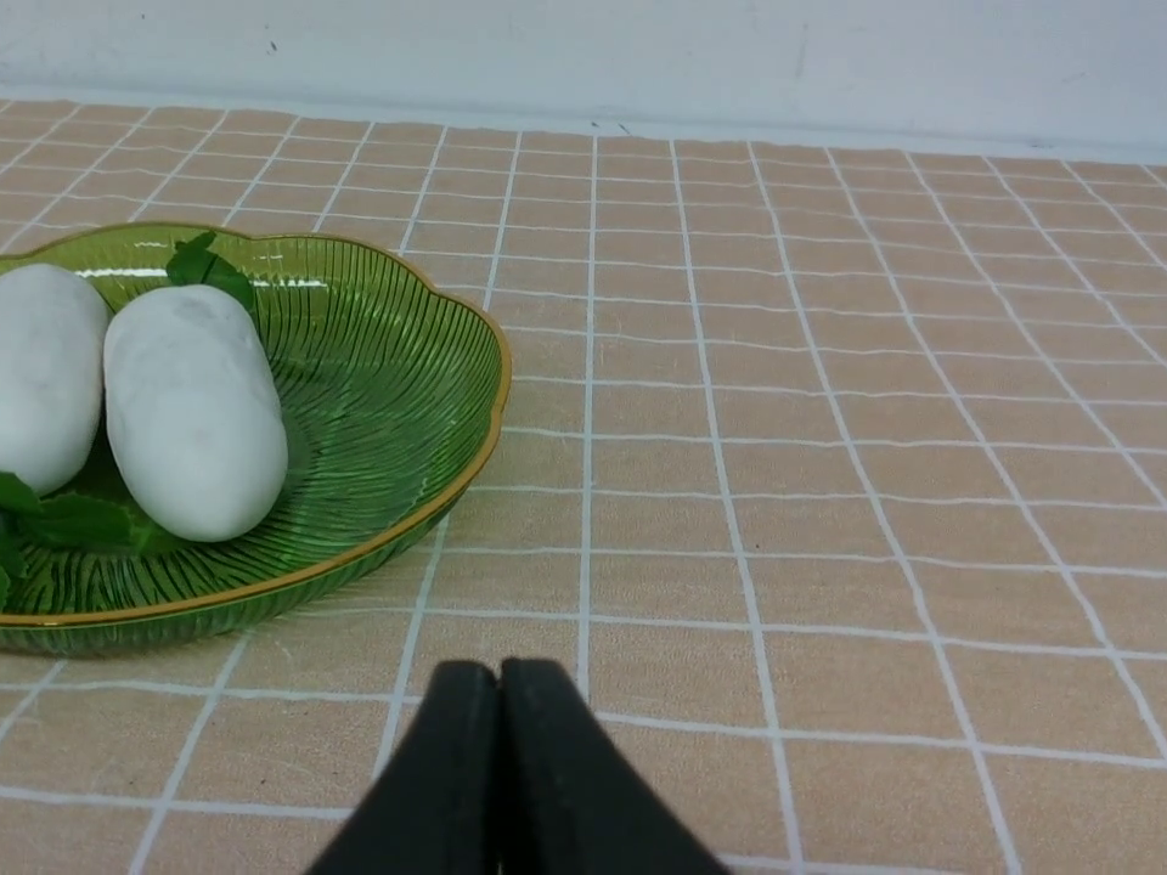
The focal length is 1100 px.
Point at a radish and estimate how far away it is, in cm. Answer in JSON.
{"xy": [192, 405], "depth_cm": 32.9}
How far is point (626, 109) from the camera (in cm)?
69.4
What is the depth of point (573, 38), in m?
0.669
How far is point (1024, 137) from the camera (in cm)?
67.8
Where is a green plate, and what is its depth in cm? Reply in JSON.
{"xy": [387, 350], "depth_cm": 42.8}
